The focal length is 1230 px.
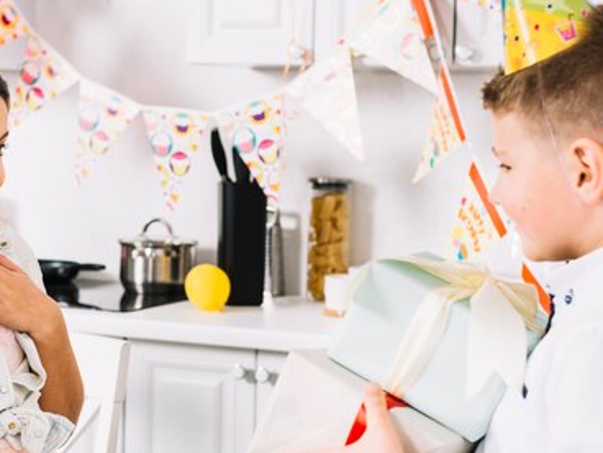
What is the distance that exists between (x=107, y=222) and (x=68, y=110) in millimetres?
298

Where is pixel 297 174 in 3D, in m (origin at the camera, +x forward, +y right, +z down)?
(2.90, -0.01, -0.12)

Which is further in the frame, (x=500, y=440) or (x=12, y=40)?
(x=12, y=40)

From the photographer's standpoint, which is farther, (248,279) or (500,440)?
(248,279)

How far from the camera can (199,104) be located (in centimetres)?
296

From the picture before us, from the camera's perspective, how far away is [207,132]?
9.53 ft

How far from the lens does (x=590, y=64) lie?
1184 millimetres

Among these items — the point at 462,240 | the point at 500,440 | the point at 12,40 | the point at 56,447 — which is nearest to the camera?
the point at 500,440

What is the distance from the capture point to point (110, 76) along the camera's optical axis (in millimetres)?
3026

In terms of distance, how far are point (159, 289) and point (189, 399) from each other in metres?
0.42

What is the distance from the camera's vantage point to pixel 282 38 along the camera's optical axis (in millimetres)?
2563

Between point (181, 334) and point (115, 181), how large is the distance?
74 cm

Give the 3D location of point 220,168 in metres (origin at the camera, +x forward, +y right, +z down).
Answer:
(2.73, -0.18, -0.13)

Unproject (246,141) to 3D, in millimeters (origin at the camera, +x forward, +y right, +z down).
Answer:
(2546, -113, -174)

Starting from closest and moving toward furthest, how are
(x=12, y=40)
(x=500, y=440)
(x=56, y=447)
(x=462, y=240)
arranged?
1. (x=500, y=440)
2. (x=56, y=447)
3. (x=462, y=240)
4. (x=12, y=40)

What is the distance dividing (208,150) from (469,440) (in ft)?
5.86

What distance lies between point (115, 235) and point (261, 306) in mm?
547

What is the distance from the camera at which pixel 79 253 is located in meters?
3.12

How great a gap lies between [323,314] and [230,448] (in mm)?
364

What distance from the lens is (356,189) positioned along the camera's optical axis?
2.86 meters

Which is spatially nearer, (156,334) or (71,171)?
(156,334)

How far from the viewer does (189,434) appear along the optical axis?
2456mm

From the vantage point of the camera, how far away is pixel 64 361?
1.60m
